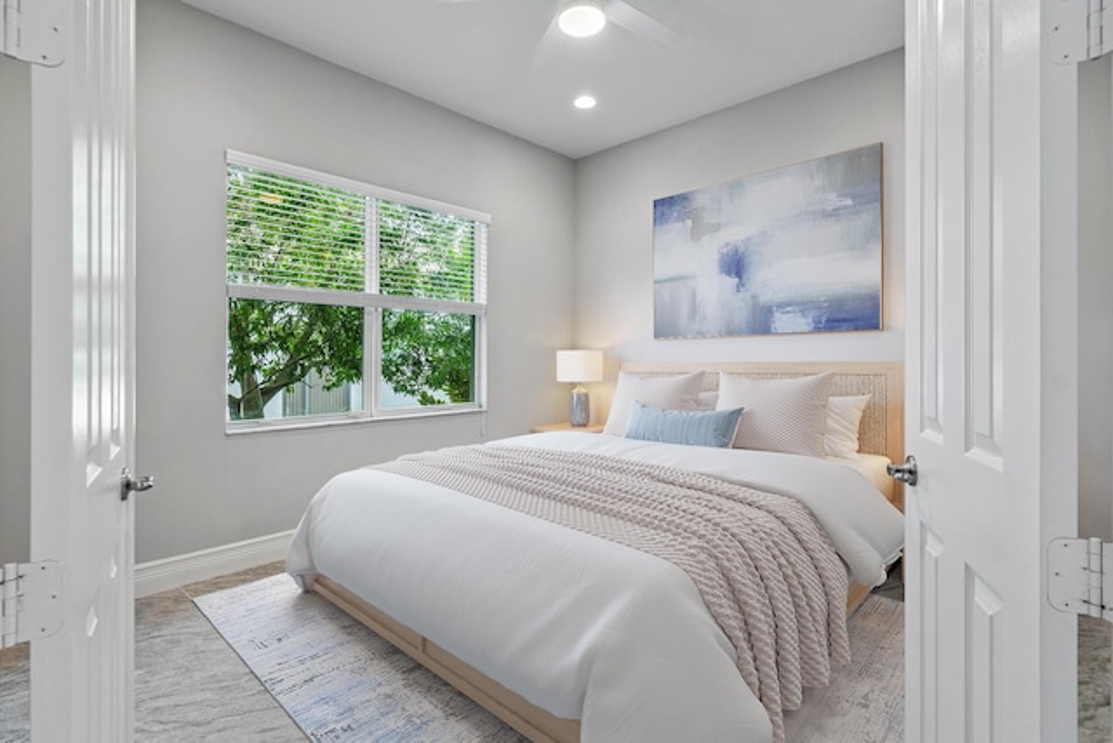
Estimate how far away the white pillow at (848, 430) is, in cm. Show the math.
Endpoints: (850, 395), (843, 458)
Real size ≈ 35.8 cm
Size in the image = √((850 - 843)² + (458 - 395)²) = 63 px
Focal length ≈ 560 px
Depth = focal length · real size / size in the image = 560 · 35.8 / 63 = 318.2 cm
